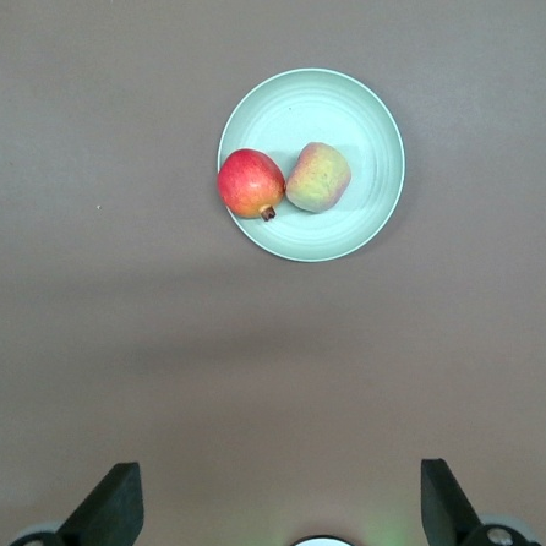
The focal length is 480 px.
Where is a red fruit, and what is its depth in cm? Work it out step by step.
Position in the image: (251, 183)
Endpoints: (219, 170), (282, 198)
Apparent size = √((282 - 219)² + (198 - 170)²) = 69 px
True size ≈ 7.6 cm
Distance = focal length × true size / apparent size = 480 × 7.6 / 69 = 52.9 cm
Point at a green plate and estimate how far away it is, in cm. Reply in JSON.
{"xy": [300, 107], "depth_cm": 56.5}
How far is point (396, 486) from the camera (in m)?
0.69
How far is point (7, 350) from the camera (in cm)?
66.6
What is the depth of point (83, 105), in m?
0.58
